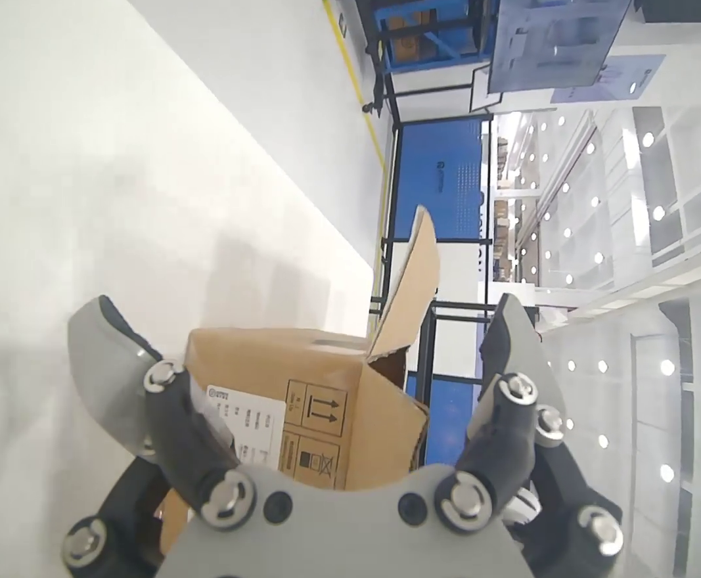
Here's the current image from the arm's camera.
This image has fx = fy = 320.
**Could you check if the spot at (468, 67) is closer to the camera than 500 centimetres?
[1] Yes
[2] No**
[1] Yes

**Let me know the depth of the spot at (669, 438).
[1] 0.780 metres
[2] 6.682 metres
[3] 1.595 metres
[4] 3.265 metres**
[4] 3.265 metres

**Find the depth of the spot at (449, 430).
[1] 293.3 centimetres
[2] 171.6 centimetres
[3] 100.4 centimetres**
[1] 293.3 centimetres

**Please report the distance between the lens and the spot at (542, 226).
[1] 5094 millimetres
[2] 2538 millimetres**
[1] 5094 millimetres

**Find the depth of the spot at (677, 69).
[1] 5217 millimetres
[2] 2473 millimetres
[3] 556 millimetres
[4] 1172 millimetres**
[2] 2473 millimetres

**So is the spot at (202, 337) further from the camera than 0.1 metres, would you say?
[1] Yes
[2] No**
[1] Yes

